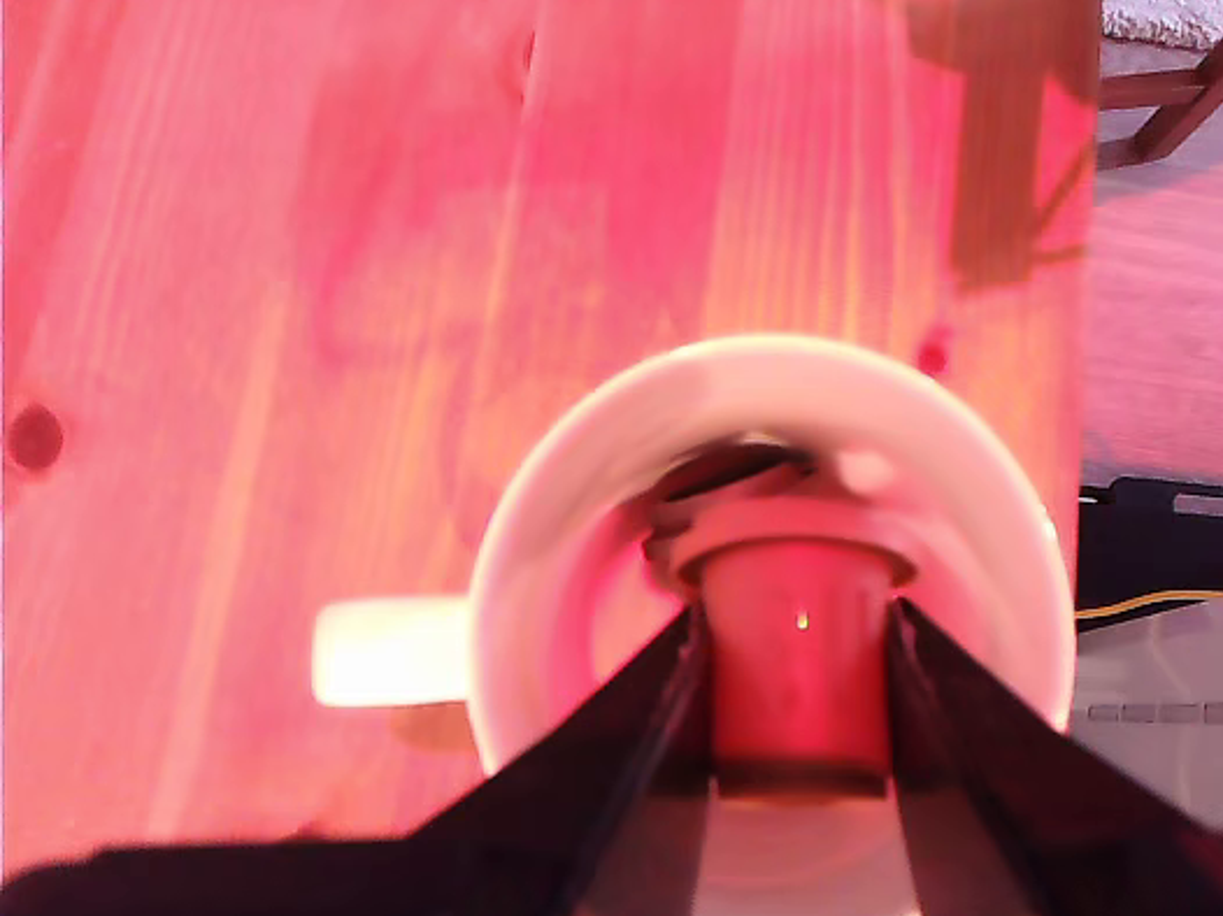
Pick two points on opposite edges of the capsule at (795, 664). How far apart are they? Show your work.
True span ≈ 3.0 cm
Endpoints: (795, 498), (795, 798)
Apparent span = 798 − 498 = 300 px
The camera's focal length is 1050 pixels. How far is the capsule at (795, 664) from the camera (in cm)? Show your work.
Distance from the camera = focal length × true span / apparent span = 1050 × 3.0 / 300 = 10.5 cm
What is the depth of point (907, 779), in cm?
10.7
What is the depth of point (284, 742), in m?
0.208
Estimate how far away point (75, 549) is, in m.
0.214
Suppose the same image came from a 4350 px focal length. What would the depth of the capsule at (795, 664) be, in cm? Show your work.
Distance from the camera = focal length × true span / apparent span = 4350 × 3.0 / 300 = 43.5 cm
